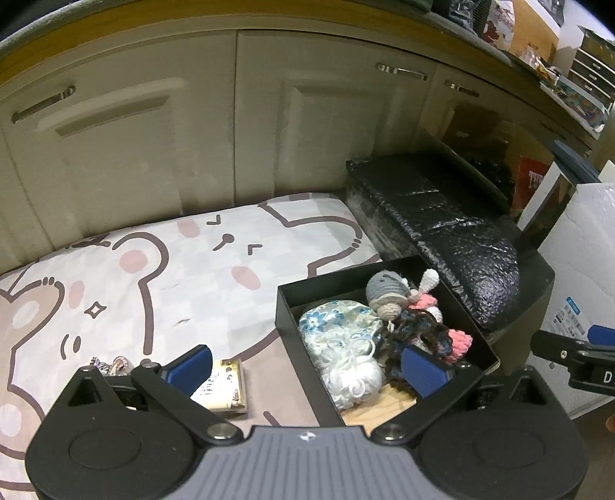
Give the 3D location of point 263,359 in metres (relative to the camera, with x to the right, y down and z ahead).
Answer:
(-0.048, 0.087, 0.307)

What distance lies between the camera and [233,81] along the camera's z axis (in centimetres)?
30.6

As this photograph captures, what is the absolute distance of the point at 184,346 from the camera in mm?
302

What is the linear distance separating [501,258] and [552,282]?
0.13 m

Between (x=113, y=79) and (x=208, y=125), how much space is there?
0.517ft

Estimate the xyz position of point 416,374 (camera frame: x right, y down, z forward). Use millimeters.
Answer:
(50, 43, 121)

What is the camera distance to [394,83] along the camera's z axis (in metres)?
0.39

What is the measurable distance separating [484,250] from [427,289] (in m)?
0.13

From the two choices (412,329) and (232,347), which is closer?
(412,329)

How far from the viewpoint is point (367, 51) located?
323 mm

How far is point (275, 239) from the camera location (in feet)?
1.41

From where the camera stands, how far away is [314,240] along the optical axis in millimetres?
441

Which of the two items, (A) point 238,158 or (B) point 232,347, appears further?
(A) point 238,158

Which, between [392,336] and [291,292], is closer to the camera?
[392,336]

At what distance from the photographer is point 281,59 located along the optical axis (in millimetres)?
302

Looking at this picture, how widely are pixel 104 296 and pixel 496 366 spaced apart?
19.62 inches

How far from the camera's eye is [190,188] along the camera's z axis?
0.41 m

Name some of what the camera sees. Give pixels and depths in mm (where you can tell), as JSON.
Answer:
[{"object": "little twisted cord trinket", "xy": [112, 365]}, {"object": "black box", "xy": [286, 307], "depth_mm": 275}, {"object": "grey knitted toy", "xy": [386, 294], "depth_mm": 316}, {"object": "printed cloth", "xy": [153, 292], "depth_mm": 341}, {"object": "small flat tan card pack", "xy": [223, 387], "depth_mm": 255}, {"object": "flowered fabric pouch", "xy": [334, 319], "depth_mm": 317}]
